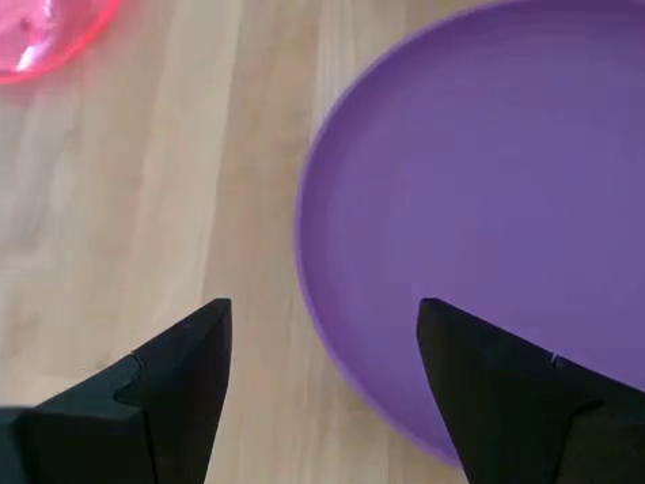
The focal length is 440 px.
Q1. The distance from the gripper fingertips to the translucent pink plate at pixel (7, 38) is what? Roughly is fine. Reply in plain English.
A1. The distance separating the translucent pink plate at pixel (7, 38) from the fingertips is 13 in.

